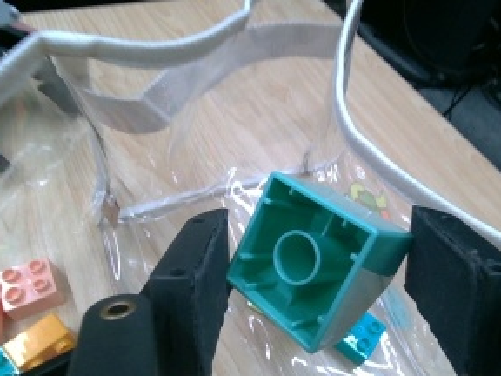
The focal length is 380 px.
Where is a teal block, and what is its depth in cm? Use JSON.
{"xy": [357, 345], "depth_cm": 26.8}
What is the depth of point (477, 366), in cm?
7.2
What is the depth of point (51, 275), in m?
0.263
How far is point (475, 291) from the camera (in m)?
0.068
